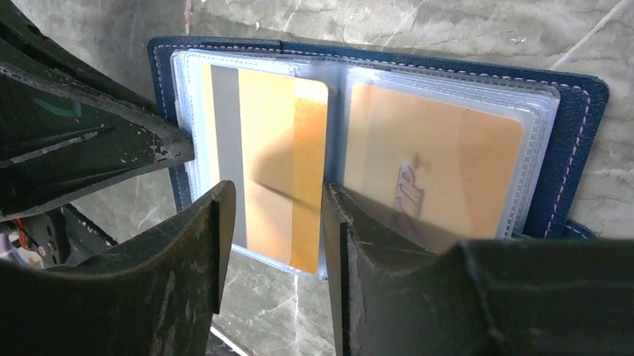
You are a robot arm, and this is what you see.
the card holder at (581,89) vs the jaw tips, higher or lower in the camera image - higher
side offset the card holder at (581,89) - 8 centimeters right
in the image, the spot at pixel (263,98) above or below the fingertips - above
